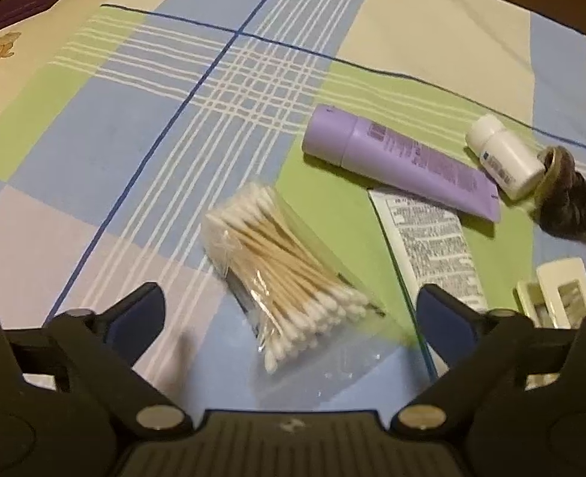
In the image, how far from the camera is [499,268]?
0.708 ft

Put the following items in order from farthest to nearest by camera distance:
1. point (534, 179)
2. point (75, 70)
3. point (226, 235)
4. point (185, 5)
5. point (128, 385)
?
point (185, 5), point (75, 70), point (534, 179), point (226, 235), point (128, 385)

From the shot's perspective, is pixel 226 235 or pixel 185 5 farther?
pixel 185 5

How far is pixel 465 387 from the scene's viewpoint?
72 millimetres

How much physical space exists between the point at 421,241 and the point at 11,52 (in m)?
0.818

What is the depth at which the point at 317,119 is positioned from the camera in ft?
0.723

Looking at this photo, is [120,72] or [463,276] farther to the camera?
[120,72]

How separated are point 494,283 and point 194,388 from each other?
152 mm

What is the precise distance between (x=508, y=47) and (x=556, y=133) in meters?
0.090

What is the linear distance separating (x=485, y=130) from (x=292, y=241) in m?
0.131

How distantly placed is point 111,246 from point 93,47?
166mm

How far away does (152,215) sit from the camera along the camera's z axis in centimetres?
22.0

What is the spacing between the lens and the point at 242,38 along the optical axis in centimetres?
29.0

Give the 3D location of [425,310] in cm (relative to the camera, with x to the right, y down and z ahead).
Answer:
(4.1, 2.3, 13.4)

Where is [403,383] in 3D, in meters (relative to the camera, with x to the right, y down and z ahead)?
(0.049, 0.065, 0.187)

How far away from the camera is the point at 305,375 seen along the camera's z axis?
0.617 ft

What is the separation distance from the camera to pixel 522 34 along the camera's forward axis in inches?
12.44

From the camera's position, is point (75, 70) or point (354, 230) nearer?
point (354, 230)

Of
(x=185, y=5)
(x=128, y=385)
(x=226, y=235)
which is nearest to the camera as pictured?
(x=128, y=385)

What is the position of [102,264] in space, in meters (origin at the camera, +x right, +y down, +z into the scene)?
(-0.093, 0.014, 0.206)

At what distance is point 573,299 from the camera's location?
0.599ft

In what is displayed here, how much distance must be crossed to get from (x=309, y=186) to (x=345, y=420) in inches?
7.00

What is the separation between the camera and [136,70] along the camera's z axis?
270 millimetres
